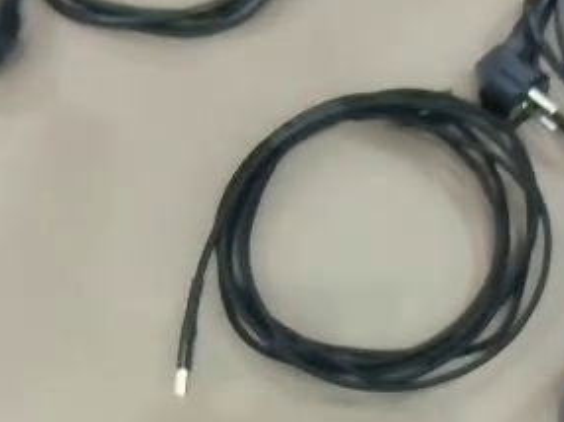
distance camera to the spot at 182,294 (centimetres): 37
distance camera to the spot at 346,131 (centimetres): 39
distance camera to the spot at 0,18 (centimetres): 37
